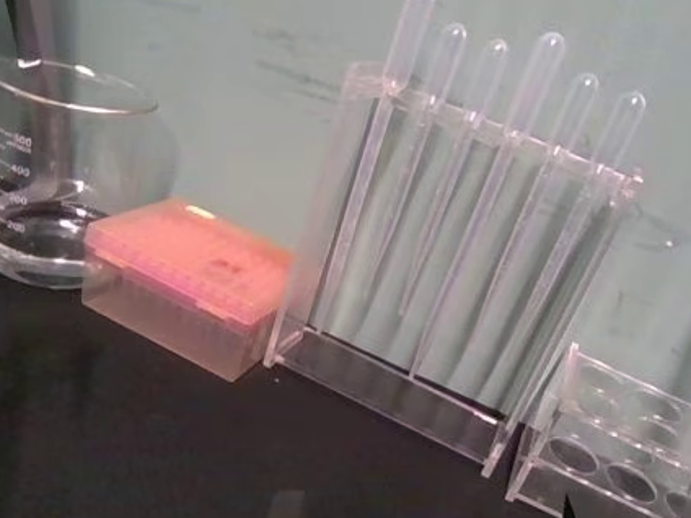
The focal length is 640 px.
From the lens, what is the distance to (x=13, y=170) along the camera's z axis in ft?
1.23

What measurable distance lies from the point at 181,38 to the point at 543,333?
0.30m

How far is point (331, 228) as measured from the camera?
16.72 inches

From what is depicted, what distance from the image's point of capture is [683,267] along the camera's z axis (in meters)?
0.35

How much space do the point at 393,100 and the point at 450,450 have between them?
0.20 m

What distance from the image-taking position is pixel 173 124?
1.487 ft

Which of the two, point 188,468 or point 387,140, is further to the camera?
point 387,140

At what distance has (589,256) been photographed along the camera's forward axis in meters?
0.36

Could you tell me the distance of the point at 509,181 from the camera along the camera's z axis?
0.37 m

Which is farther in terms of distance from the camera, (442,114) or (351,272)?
(351,272)

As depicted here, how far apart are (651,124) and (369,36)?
0.550ft

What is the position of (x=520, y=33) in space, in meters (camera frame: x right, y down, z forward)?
(0.096, -0.123, 0.352)

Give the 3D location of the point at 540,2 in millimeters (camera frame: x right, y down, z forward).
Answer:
(104, -137, 343)

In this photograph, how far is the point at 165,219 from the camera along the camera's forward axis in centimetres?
42.0

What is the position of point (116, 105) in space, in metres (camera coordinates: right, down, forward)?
(-0.146, -0.099, 0.436)

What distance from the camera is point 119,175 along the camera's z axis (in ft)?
1.31

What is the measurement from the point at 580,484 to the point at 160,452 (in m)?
0.22

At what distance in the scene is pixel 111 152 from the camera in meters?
0.39

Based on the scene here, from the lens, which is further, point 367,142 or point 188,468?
point 367,142

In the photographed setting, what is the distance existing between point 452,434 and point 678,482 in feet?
0.44

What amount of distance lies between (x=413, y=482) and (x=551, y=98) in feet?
0.73
